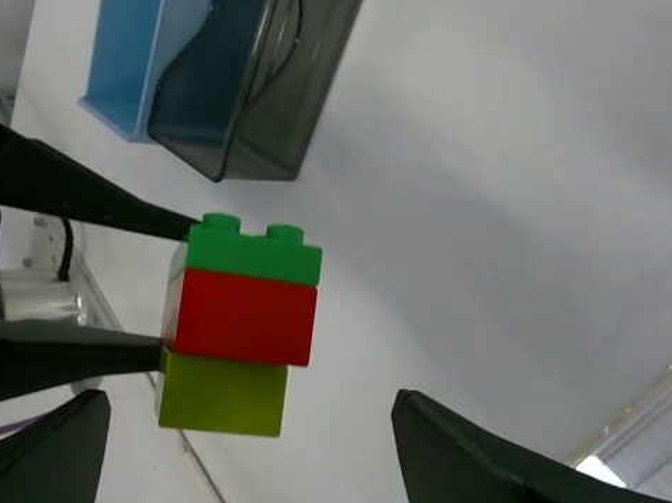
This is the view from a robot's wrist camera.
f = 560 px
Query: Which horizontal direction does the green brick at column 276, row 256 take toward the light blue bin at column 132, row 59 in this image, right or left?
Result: left
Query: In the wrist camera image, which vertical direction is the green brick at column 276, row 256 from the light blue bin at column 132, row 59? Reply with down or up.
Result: down
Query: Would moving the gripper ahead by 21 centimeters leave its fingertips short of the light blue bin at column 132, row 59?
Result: yes
